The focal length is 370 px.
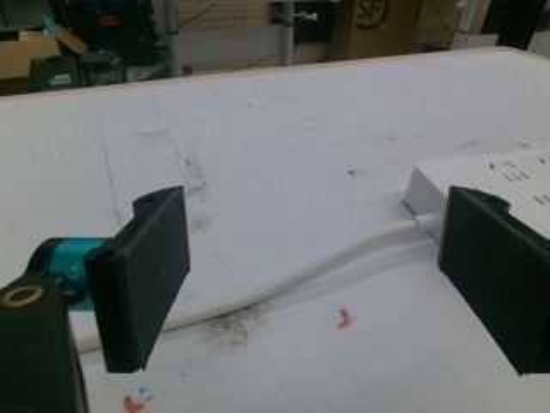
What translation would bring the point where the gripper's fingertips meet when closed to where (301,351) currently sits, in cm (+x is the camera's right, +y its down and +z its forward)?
(0.0, 5.8, 5.3)

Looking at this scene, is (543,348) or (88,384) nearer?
(543,348)

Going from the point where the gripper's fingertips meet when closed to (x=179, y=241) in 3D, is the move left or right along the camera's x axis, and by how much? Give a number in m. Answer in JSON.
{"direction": "left", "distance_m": 0.037}

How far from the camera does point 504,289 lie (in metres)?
0.08

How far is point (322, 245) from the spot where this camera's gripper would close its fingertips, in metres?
0.11

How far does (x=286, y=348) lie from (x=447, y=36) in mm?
2776

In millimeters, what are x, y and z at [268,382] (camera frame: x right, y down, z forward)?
(-2, 73, 155)

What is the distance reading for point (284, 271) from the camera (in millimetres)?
206

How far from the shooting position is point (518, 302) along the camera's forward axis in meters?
0.08

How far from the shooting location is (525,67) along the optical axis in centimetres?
54.4

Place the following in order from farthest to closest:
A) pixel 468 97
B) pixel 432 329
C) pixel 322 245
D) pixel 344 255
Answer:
pixel 468 97, pixel 322 245, pixel 344 255, pixel 432 329

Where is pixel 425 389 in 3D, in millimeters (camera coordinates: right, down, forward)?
(63, 77, 154)

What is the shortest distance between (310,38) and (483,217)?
280.4 cm

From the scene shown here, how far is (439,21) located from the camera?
8.015ft

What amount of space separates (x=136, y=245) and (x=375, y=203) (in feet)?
0.68

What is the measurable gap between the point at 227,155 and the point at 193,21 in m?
2.17

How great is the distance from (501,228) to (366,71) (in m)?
0.47

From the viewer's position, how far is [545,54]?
232.2cm

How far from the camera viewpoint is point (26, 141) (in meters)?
0.32

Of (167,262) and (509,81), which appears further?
(509,81)

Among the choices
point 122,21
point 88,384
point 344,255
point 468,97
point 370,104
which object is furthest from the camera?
point 122,21

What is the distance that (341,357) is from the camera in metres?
0.17

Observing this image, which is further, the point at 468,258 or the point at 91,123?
the point at 91,123

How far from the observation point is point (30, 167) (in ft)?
0.93

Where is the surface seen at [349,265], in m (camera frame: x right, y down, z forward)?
(0.042, 0.034, 0.210)

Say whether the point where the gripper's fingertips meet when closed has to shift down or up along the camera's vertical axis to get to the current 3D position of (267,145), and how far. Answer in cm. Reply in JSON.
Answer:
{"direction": "up", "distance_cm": 6.0}
